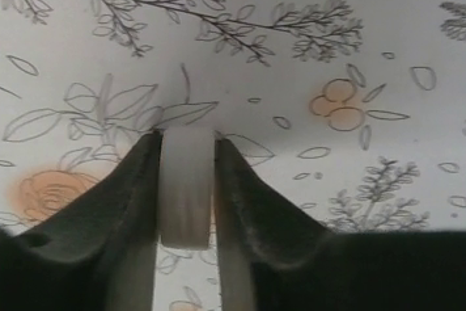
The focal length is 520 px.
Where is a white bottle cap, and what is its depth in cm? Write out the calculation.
Position in the image: (187, 194)
Edges: (185, 248), (187, 126)
Apparent size = sqrt((187 - 185)^2 + (248 - 126)^2) = 122 px
True size ≈ 3.2 cm
Distance from the camera = focal length * true size / apparent size = 520 * 3.2 / 122 = 13.6 cm
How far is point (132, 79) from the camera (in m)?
0.139
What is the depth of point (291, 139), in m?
0.147
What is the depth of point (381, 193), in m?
0.157
